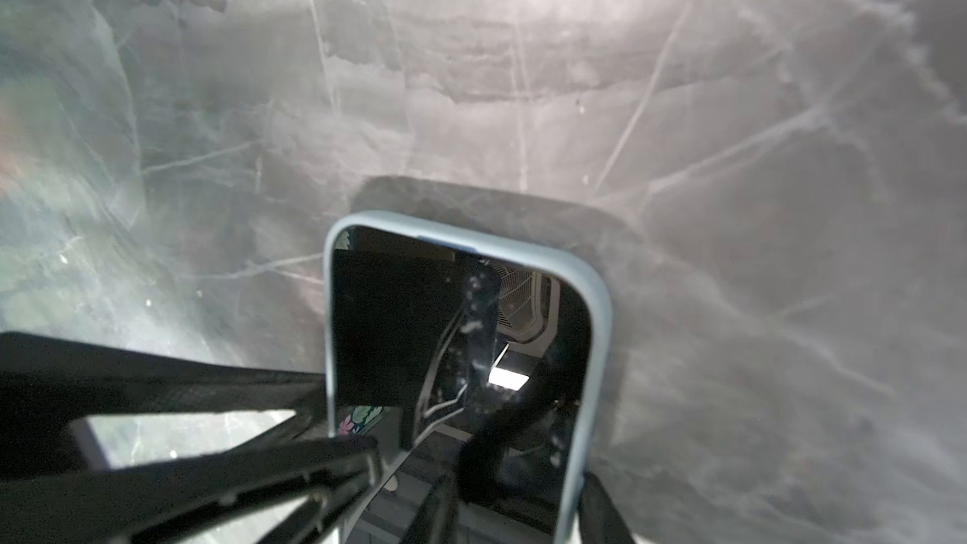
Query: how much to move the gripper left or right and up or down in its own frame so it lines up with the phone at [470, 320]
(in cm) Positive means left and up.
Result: 0.8, 3.7
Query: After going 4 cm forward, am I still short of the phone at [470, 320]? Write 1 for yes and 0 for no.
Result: 0
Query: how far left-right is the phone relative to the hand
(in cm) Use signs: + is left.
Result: 0.8
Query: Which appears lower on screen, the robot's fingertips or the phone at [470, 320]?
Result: the robot's fingertips
